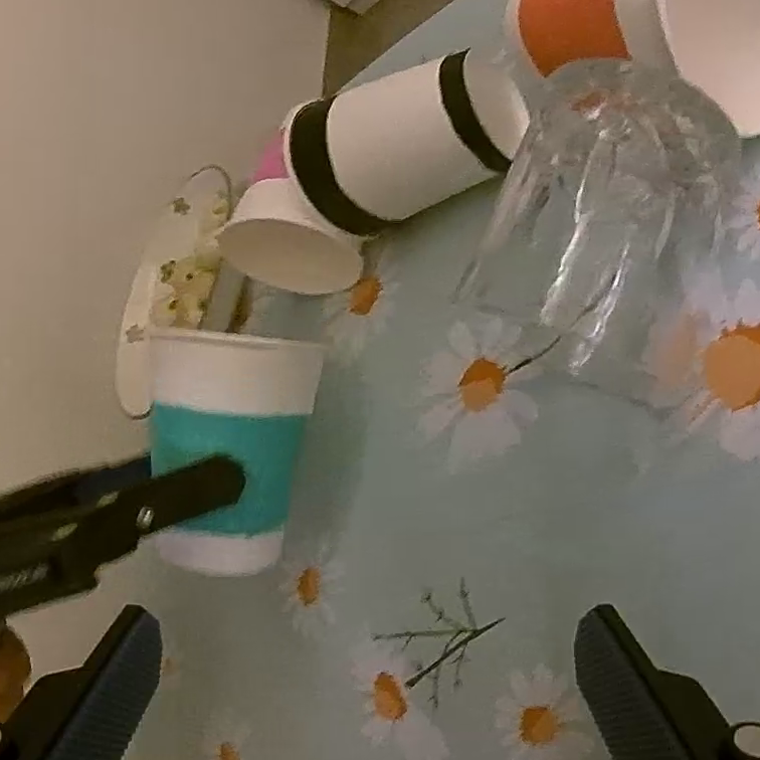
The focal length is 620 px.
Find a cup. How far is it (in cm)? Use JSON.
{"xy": [226, 394], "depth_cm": 21.7}
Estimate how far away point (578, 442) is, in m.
0.20
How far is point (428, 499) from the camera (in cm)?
25.1
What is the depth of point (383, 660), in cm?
25.4
